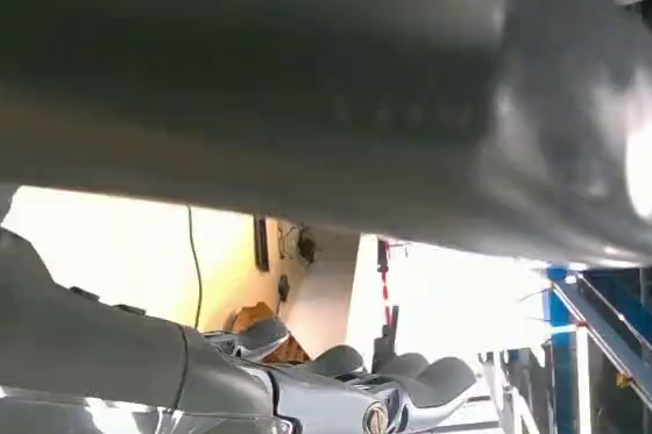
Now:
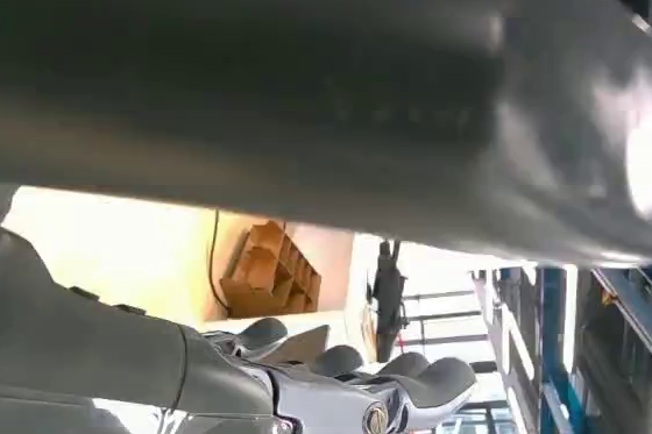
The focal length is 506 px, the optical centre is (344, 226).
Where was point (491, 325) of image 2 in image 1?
[502, 411]
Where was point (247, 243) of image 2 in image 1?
[234, 326]
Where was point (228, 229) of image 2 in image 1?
[214, 311]
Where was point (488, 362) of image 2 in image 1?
out of view
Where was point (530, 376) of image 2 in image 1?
out of view
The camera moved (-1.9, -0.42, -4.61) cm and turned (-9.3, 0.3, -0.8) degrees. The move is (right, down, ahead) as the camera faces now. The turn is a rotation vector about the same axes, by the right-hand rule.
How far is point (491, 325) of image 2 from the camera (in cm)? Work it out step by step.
In image 1: (502, 411)
Lens distortion: small
With the camera's turn undone = (502, 411) rotated by (9.3, -0.3, 0.8) degrees = (490, 324)
Disparity in x = 490 - 491 = -1 px, too small to triangulate
Depth by eye ≈ 471.4 cm
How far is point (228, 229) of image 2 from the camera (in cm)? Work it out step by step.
In image 1: (214, 311)
Lens distortion: small
With the camera's turn undone = (214, 311) rotated by (9.3, -0.3, 0.8) degrees = (212, 226)
Disparity in x = 212 - 228 = -16 px
Pixels from centre = 212 - 344 = -132 px
Depth = (focal length * move right - pixels from centre * move ahead) / disparity = (506 * (-1.9) - (-132) * (-4.61)) / (-16) = (-961.4 - 608.52) / (-16) = -1569.92 / (-16) = 98.1 cm
